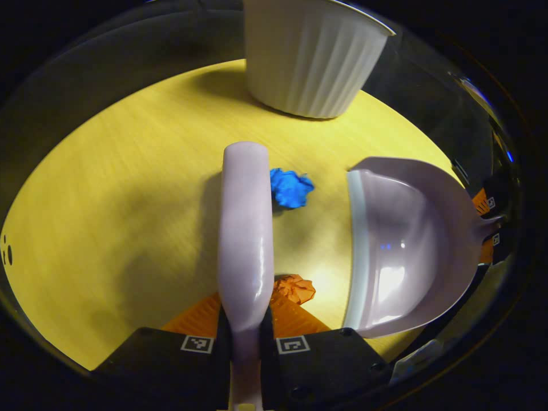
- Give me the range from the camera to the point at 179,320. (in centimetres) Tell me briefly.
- In camera coordinates, the point at 179,320 has a depth of 7.9 cm.
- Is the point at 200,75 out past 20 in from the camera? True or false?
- False.
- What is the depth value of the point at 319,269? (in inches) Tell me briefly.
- From the lens, the point at 319,269 is about 5.9 in away.
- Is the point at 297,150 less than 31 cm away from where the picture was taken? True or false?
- True.
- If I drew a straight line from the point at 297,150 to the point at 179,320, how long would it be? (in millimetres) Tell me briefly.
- The straight-line distance between the point at 297,150 and the point at 179,320 is 212 mm.
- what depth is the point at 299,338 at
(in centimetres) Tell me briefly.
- From the lens, the point at 299,338 is about 6.8 cm away.
